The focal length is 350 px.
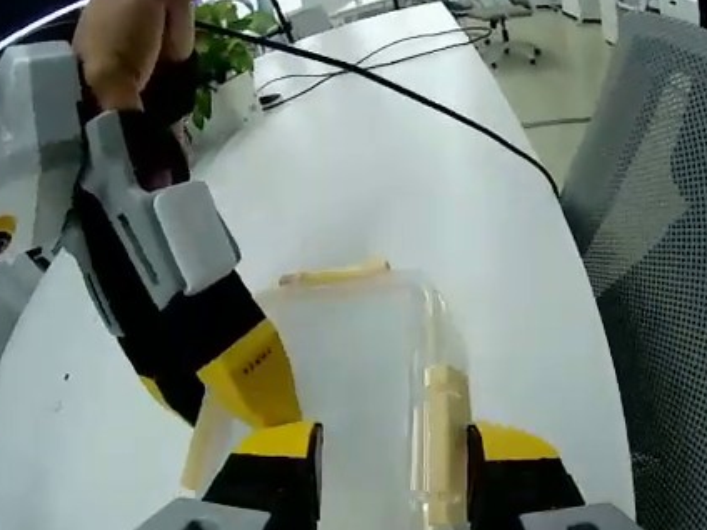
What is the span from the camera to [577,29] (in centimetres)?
281.0

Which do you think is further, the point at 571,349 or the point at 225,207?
the point at 225,207

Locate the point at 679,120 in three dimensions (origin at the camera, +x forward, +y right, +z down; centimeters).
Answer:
(12.2, 18.0, -8.3)

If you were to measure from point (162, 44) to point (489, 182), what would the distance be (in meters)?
0.280

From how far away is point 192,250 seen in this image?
92mm

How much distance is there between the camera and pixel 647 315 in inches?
6.55

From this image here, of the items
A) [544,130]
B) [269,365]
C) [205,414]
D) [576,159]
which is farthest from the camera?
[544,130]

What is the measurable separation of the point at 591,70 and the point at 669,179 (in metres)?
2.905

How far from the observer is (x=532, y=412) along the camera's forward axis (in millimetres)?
162

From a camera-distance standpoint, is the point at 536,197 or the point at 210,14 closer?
the point at 536,197

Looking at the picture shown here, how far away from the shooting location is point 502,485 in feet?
0.214

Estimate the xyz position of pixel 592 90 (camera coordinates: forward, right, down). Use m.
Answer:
(1.804, 1.614, -1.223)

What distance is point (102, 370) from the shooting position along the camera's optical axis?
0.326m

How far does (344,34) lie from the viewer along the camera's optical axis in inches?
47.74

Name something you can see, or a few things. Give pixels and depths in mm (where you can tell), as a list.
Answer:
- black cable (439, 107)
- yellow latch (446, 417)
- potted plant (219, 57): 584 mm
- white table (369, 184): 362 mm
- clear plastic food container (350, 432)

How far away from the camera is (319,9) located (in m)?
2.692

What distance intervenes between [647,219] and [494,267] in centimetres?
11.8

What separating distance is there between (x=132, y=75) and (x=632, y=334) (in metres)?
0.303
